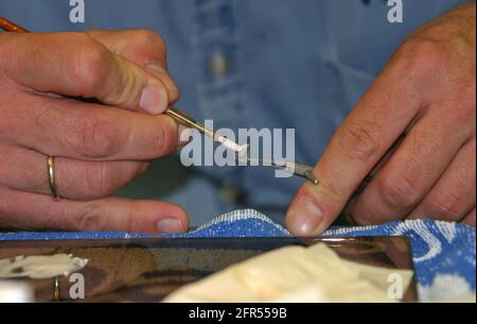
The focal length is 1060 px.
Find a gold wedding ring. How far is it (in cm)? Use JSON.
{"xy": [52, 177], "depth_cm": 49.4}
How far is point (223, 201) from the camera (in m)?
0.61
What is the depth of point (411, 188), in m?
0.46
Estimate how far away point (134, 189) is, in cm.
62.0
